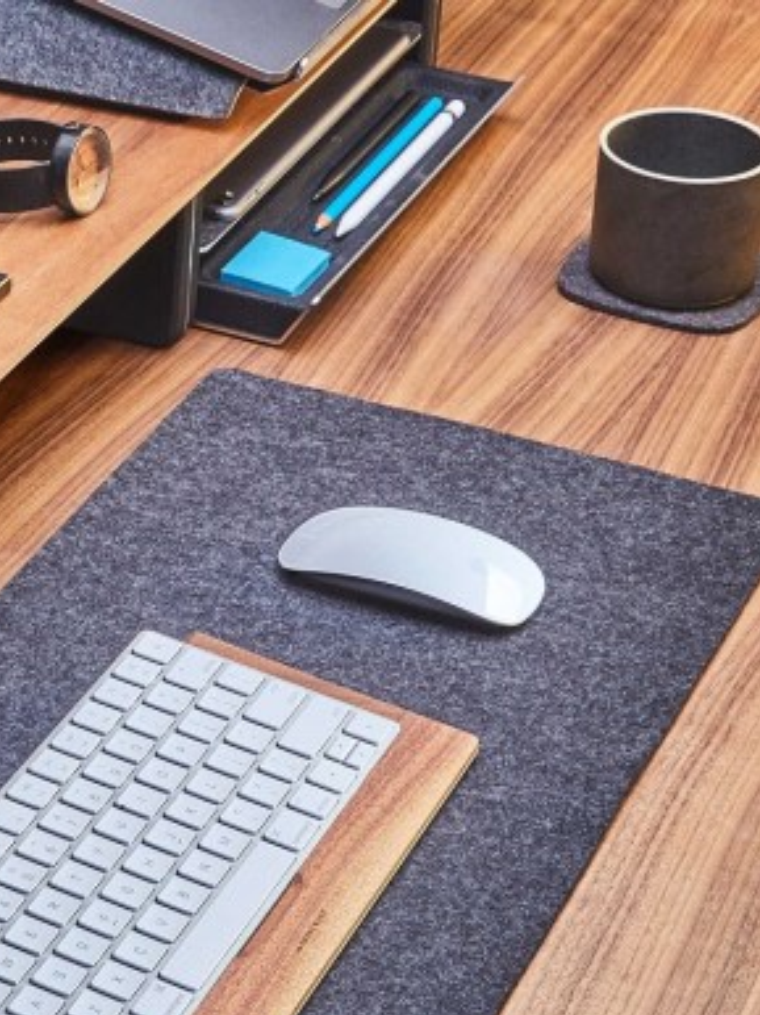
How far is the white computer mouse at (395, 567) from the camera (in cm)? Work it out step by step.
Edges: (291, 531), (544, 599)
True size ≈ 11.2 cm
Size in the image = √((544 - 291)² + (599 - 531)²) = 262 px
Focal length ≈ 4980 px
Distance = focal length × true size / size in the image = 4980 × 11.2 / 262 = 212.9 cm
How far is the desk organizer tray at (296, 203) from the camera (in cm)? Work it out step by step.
Edges: (211, 329), (467, 73)
True size ≈ 17.6 cm
Size in the image = √((467 - 211)² + (329 - 73)²) = 362 px
Distance = focal length × true size / size in the image = 4980 × 17.6 / 362 = 242.1 cm
